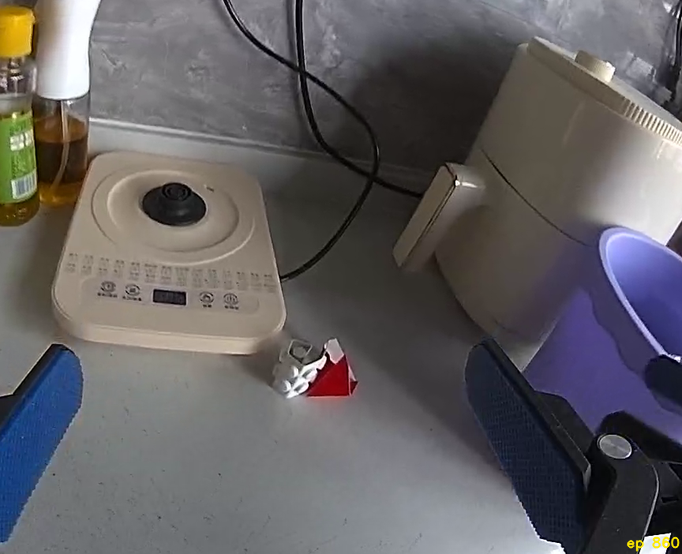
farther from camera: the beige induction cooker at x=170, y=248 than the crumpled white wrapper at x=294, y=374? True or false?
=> true
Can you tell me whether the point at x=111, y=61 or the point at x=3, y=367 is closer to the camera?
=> the point at x=3, y=367
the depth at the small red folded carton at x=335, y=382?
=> 337 mm
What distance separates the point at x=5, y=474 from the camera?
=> 67 mm
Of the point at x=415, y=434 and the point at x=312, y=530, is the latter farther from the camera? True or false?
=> false
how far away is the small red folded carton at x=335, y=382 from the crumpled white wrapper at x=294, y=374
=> 35 mm
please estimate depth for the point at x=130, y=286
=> 323 mm
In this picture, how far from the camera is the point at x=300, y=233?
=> 478 mm
